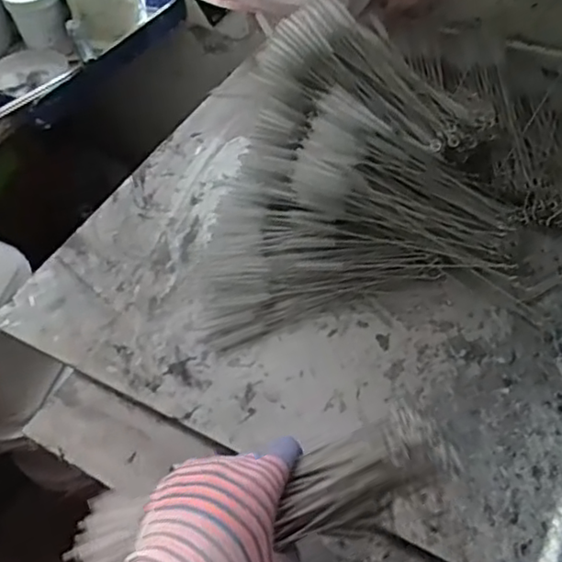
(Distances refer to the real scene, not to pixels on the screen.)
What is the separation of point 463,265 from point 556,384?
0.470 ft

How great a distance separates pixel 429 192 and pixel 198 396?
0.309 meters

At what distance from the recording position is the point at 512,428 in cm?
54.0

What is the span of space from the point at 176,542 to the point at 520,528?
10.85 inches

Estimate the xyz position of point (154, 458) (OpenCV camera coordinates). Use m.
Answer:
(-0.110, 0.155, 0.570)

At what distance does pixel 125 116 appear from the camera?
1.323m

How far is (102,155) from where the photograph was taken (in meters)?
1.416

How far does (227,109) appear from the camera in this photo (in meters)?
0.792

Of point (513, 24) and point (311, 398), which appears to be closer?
point (311, 398)

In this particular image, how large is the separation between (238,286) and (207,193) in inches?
5.92

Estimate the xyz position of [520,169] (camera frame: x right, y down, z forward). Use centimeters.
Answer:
(26.9, -12.5, 66.4)

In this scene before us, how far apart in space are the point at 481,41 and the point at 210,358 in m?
0.496

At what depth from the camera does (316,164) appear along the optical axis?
2.043 ft

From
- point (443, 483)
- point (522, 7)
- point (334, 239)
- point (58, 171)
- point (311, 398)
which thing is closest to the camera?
point (443, 483)

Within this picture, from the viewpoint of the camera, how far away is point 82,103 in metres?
1.288

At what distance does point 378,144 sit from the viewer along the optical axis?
637 millimetres

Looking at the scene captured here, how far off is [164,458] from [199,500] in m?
0.172

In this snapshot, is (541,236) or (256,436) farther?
(541,236)

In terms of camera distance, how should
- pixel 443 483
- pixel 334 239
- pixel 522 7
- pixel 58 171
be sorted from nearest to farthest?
pixel 443 483 < pixel 334 239 < pixel 522 7 < pixel 58 171

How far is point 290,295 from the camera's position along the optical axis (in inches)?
24.49

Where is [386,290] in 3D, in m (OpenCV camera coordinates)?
(0.108, 0.010, 0.624)

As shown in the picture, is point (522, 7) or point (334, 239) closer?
point (334, 239)

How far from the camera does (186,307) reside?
0.650m
